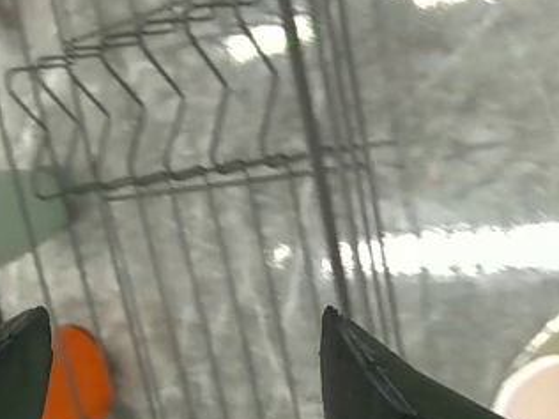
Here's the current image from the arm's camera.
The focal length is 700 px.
As for the surface at (x=73, y=255) and the surface at (x=207, y=190), the farther away is the surface at (x=73, y=255).
Depth comparison of the surface at (x=25, y=140) and the surface at (x=476, y=87): the farther is the surface at (x=25, y=140).
Relative to the camera, the surface at (x=512, y=343) is deeper than the surface at (x=432, y=403) by 11.0 inches.
The z-distance from the camera to the surface at (x=328, y=350) is 5.4 inches.
A straight line from the surface at (x=432, y=403) to the surface at (x=512, y=343) would be 11.9 inches long.
